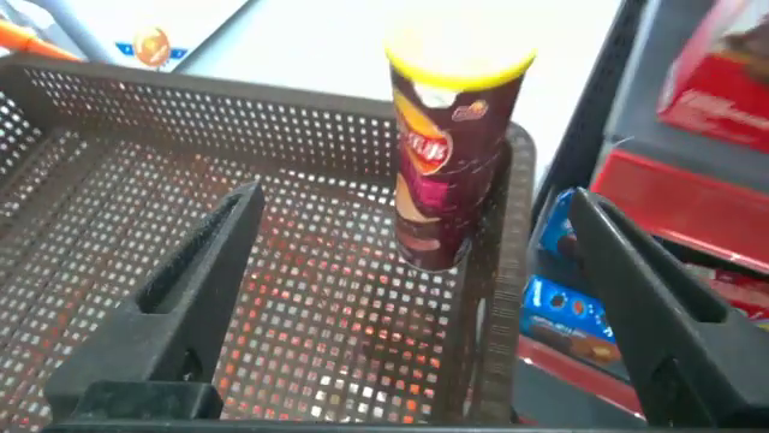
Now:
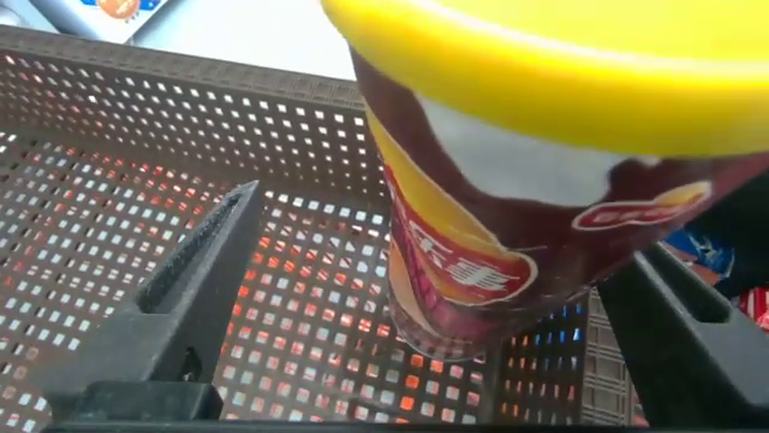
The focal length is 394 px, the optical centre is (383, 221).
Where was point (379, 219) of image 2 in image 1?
[386, 190]
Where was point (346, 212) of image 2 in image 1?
[364, 185]
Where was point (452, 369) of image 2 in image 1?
[434, 282]
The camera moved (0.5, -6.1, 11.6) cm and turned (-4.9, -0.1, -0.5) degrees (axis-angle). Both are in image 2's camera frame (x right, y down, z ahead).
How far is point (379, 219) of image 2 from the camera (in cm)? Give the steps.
Match in image 1: (386, 190)
Lens distortion: small
Corrected for the turn = (386, 190) rotated by (4.9, 0.1, 0.5) degrees = (387, 156)
Disparity in y = 156 - 219 = -63 px
Pixels from centre = 156 - 221 = -65 px
Depth = (focal length × move down - pixels from centre × move ahead) / disparity = (394 × (-6.1) - (-65) × 11.6) / (-63) = (-2403.4 - (-754)) / (-63) = -1649.4 / (-63) = 26.2 cm
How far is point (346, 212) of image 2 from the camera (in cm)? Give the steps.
Match in image 1: (364, 185)
Lens distortion: small
Corrected for the turn = (364, 185) rotated by (4.9, 0.1, 0.5) degrees = (365, 151)
Disparity in y = 151 - 212 = -61 px
Pixels from centre = 151 - 221 = -70 px
Depth = (focal length × move down - pixels from centre × move ahead) / disparity = (394 × (-6.1) - (-70) × 11.6) / (-61) = (-2403.4 - (-812)) / (-61) = -1591.4 / (-61) = 26.1 cm
